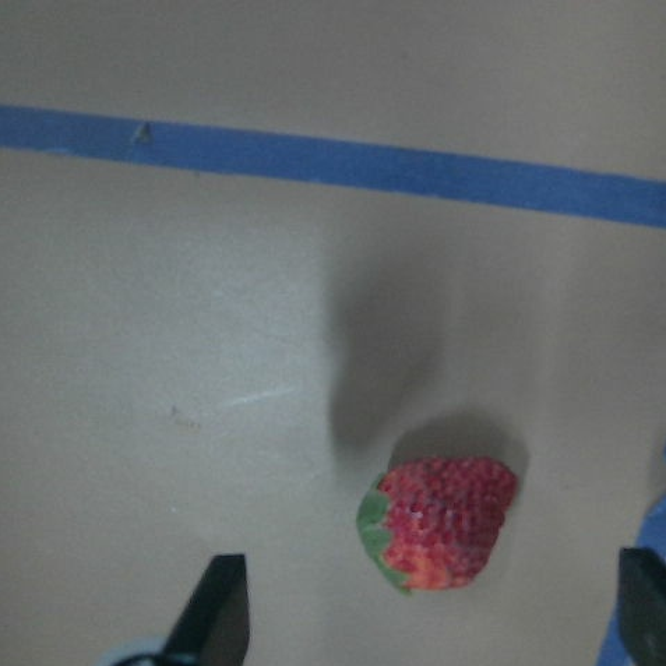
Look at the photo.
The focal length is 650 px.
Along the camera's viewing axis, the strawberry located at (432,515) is 14.7 cm out.
